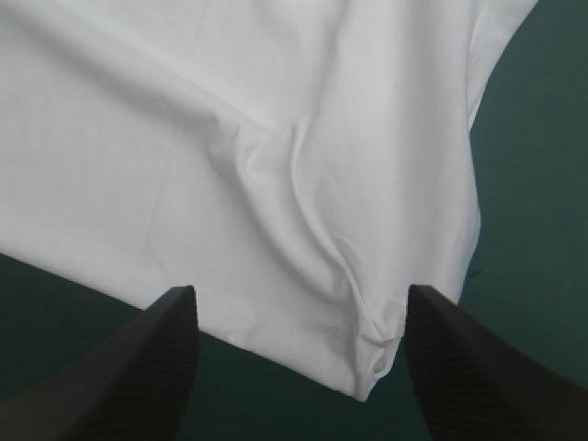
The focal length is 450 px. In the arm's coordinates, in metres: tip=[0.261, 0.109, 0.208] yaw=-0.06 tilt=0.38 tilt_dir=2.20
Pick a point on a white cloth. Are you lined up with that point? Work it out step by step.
White cloth: pixel (264, 153)
Going straight down, the gripper lands at: (352, 242)
Gap right in the image: about -0.051 m
Gap up in the image: about 0.047 m
Image right, in the arm's axes = (cos(yaw), sin(yaw)) = (cos(-0.06), sin(-0.06)) = (0.998, -0.060)
Image up, in the arm's axes = (-sin(yaw), cos(yaw)) = (0.060, 0.998)
Move = gap right * image right + gap up * image up = -0.051 * (0.998, -0.060) + 0.047 * (0.060, 0.998) = (-0.048, 0.050) m
Target = tip + move = (0.261, 0.109) + (-0.048, 0.050) = (0.213, 0.159) m
Length of the move = sqrt((-0.048)^2 + 0.050^2) = 0.069 m
Lined up (within 0.02 m)? 0.069 >= 0.02, so no
